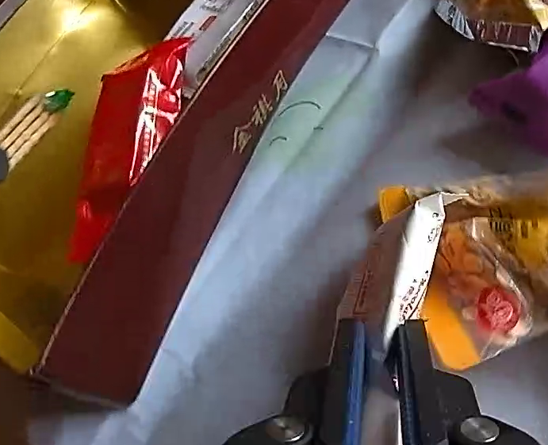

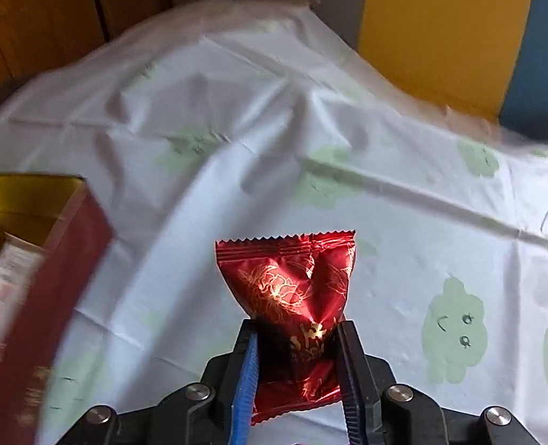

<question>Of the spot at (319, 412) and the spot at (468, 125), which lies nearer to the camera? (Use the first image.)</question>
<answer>the spot at (319, 412)</answer>
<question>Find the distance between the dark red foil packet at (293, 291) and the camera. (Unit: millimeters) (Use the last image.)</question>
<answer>I'd estimate 110 mm.</answer>
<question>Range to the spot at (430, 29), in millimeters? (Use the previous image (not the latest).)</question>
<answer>It's 213 mm away.</answer>
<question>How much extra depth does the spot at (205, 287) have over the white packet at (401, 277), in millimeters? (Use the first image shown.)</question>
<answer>79 mm farther.</answer>
